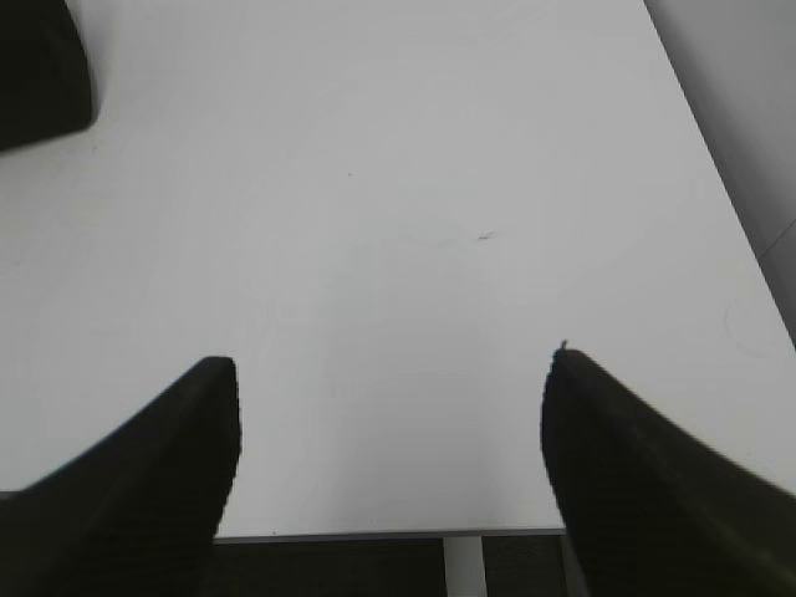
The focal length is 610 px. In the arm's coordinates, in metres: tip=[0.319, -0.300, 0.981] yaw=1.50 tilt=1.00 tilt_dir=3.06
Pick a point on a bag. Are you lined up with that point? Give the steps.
Bag: at (39, 75)
Spot straight below the gripper: (378, 563)
Error right in the picture ≈ -0.211 m
Error up in the picture ≈ 0.271 m
Picture right, in the arm's axes = (cos(yaw), sin(yaw)) = (cos(1.50), sin(1.50)) = (0.071, 0.997)
Picture up, in the arm's axes = (-sin(yaw), cos(yaw)) = (-0.997, 0.071)
Move = error right · picture right + error up · picture up = -0.211 · (0.071, 0.997) + 0.271 · (-0.997, 0.071) = (-0.285, -0.191) m
Target = tip + move = (0.319, -0.300) + (-0.285, -0.191) = (0.034, -0.491) m
Length of the move = √((-0.285)² + (-0.191)²) = 0.343 m
Lined up (within 0.02 m)? 0.343 ≥ 0.02, so no
